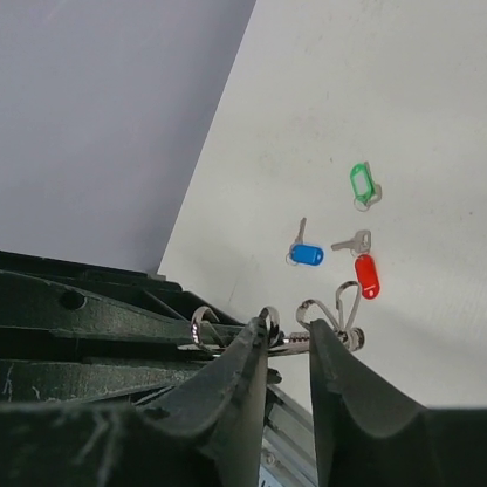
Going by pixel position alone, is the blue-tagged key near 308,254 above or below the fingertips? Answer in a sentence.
In the image, the blue-tagged key near 308,254 is above the fingertips.
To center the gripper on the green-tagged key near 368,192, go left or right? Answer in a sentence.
Compared with the jaws, the green-tagged key near 368,192 is off to the right.
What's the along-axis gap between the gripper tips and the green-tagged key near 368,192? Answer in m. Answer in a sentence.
Measured along the approach axis, the fingertips are short of the green-tagged key near 368,192 by 0.301 meters.
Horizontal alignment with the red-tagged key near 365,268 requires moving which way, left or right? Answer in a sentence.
To line up with the red-tagged key near 365,268, the gripper must shift right.
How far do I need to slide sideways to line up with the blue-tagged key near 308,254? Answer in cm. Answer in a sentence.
The left/right displacement of the blue-tagged key near 308,254 relative to the tool tip is 1.9 centimeters to the right.
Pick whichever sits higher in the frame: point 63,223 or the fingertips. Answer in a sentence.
Point 63,223 is higher in the frame.
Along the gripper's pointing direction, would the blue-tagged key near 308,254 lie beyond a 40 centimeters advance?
No.
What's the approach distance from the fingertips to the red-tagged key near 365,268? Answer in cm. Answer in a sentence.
Projected onto the approach axis, the distance from the fingertips to the red-tagged key near 365,268 comes to 22.6 centimeters.
